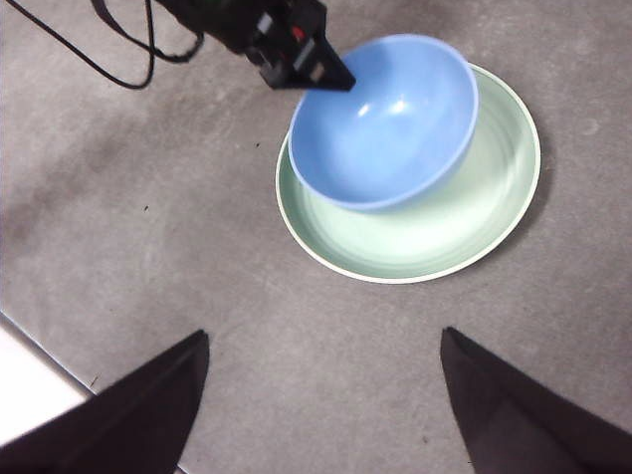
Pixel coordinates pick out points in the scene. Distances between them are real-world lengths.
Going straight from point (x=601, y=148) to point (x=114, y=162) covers 43.8 centimeters.
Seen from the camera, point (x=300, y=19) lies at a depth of 30.6 centimeters.
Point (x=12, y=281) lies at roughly 44.1 centimeters from the camera.
